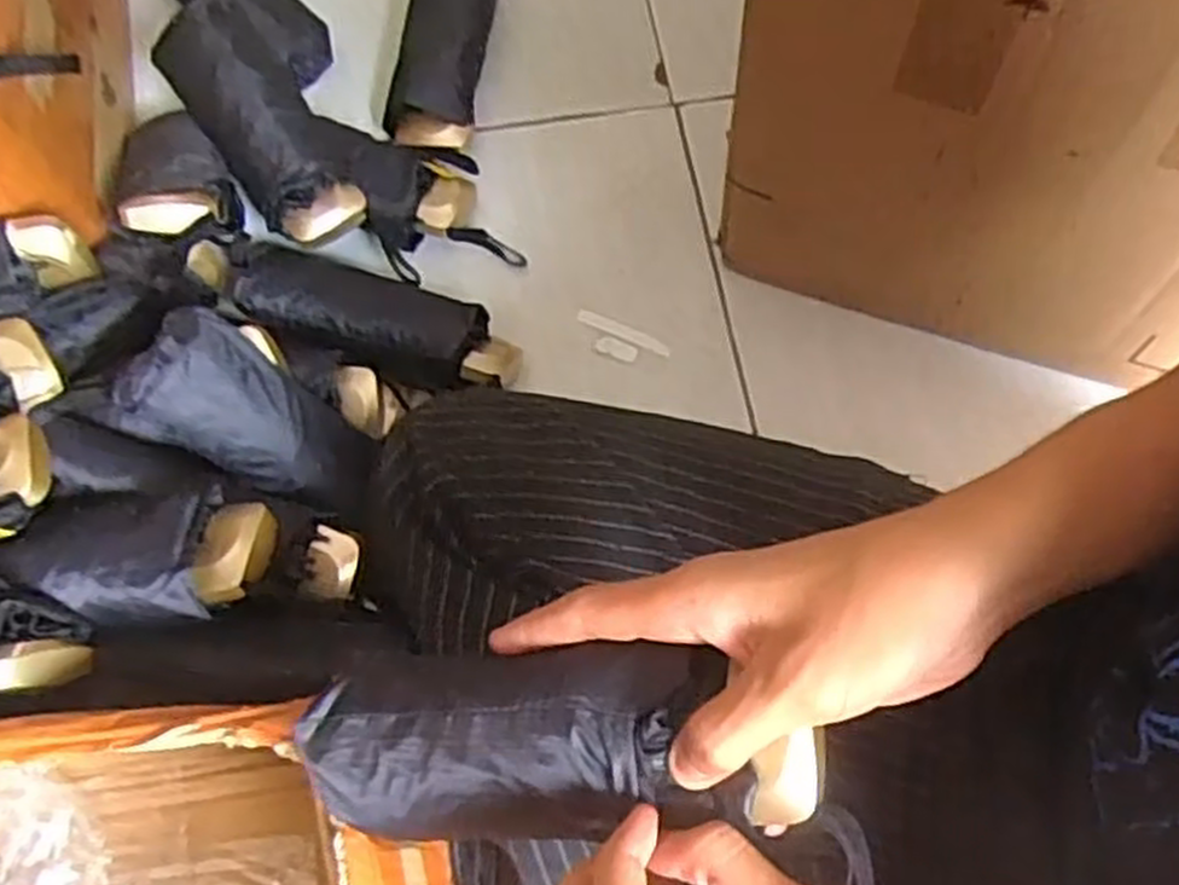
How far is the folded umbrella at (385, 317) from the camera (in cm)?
60.1
